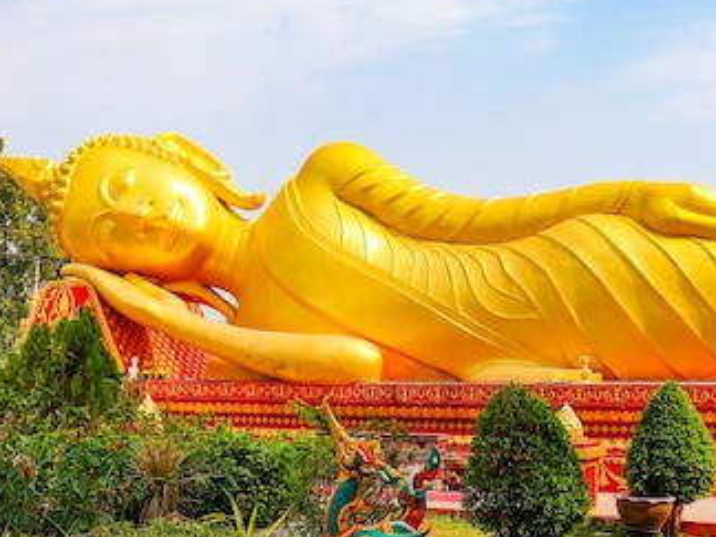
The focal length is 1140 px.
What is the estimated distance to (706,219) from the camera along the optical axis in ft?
43.6

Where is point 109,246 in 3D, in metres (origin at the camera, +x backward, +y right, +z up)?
(-15.44, -3.37, 0.30)

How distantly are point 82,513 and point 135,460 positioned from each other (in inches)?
21.4

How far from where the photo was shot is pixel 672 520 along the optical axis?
385 inches

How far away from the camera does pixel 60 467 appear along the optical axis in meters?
6.23

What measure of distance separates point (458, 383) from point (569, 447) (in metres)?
6.67

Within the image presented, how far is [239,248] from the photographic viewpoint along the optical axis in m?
15.8

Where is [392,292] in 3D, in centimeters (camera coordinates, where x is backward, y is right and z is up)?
(-1434, 43, -31)

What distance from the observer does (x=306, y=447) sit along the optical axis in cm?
758

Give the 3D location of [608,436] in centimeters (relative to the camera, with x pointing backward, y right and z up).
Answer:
(-1285, 283, -190)

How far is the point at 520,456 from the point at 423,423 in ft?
22.7

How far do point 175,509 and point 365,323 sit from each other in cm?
791

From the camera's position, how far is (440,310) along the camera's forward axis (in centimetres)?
1419

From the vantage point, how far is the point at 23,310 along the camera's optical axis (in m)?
37.5

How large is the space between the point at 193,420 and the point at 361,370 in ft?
13.2

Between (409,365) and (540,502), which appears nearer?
(540,502)

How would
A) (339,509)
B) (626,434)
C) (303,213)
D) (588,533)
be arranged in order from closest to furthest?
(339,509) < (588,533) < (626,434) < (303,213)

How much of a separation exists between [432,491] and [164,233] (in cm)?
524

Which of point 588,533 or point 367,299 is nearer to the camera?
point 588,533

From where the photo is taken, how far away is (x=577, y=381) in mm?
13179

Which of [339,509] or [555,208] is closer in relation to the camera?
[339,509]

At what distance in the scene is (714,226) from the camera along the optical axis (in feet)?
43.3

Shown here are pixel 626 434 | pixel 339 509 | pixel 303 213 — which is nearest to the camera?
pixel 339 509
